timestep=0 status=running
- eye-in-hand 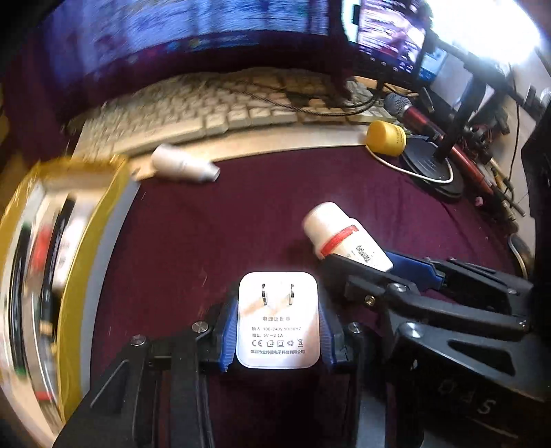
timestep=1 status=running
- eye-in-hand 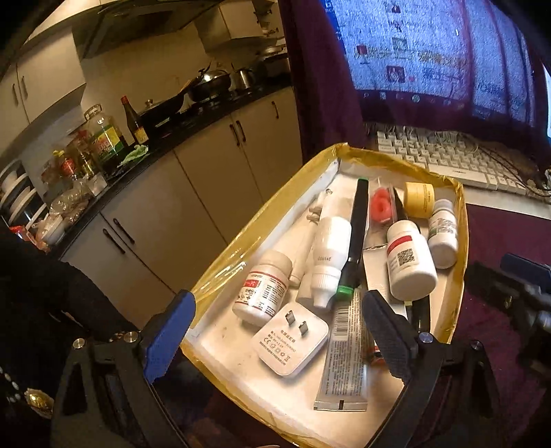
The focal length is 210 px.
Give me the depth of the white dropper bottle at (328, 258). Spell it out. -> Sixteen centimetres
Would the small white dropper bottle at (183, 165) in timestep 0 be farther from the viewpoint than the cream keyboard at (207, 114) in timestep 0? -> No
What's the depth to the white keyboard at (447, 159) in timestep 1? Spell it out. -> Twenty-four centimetres
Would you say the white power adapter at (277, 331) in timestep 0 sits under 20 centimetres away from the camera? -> Yes
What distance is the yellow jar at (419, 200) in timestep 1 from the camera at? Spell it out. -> Eighteen centimetres
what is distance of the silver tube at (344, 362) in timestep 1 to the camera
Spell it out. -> Twelve centimetres
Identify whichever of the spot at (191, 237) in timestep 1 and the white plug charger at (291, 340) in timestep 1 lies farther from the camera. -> The spot at (191, 237) in timestep 1
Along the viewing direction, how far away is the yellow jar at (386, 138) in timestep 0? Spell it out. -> Nineteen centimetres
